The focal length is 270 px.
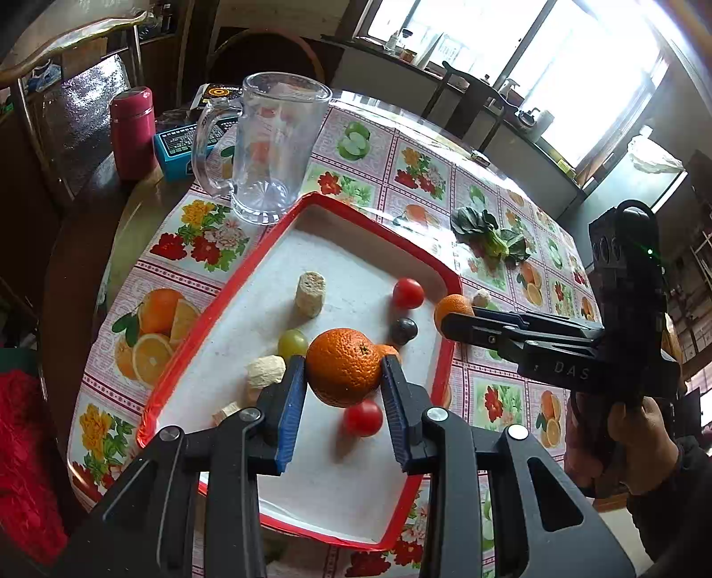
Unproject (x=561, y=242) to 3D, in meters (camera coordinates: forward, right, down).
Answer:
(0.523, 0.554, -0.126)

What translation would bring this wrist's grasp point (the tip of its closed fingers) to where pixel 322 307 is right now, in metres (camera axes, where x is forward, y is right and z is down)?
(0.127, -0.019, -0.021)

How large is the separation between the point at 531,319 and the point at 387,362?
0.485ft

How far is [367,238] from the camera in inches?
12.32

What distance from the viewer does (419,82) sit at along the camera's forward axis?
1120mm

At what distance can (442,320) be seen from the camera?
0.178 metres

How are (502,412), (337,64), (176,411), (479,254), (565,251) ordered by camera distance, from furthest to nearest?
1. (337,64)
2. (565,251)
3. (479,254)
4. (502,412)
5. (176,411)

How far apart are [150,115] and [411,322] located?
0.417 m

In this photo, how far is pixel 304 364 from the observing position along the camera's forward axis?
112 mm

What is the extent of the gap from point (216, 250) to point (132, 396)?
0.160 meters

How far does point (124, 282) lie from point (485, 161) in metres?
1.007

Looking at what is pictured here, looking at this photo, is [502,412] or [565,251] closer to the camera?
[502,412]

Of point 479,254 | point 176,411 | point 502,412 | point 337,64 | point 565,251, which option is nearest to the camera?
point 176,411

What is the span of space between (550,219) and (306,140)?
0.676 meters

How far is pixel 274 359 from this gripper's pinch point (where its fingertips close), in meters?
0.079

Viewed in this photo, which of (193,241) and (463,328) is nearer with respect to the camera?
(463,328)

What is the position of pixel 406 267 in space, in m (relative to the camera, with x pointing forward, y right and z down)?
(0.316, 0.074, -0.030)

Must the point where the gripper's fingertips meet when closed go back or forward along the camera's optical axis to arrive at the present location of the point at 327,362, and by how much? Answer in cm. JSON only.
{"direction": "back", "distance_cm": 2.2}

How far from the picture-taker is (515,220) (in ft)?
1.568

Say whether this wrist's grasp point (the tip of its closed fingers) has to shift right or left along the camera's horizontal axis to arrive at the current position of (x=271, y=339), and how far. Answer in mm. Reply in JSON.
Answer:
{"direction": "left", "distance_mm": 60}

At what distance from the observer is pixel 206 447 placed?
63 mm

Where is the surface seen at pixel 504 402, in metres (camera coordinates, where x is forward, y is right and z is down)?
(0.275, 0.199, 0.135)

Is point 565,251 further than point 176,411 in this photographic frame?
Yes

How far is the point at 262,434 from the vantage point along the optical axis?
7.0 cm

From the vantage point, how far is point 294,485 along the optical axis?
16.9 cm

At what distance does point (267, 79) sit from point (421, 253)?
250mm

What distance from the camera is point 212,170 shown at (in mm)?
285
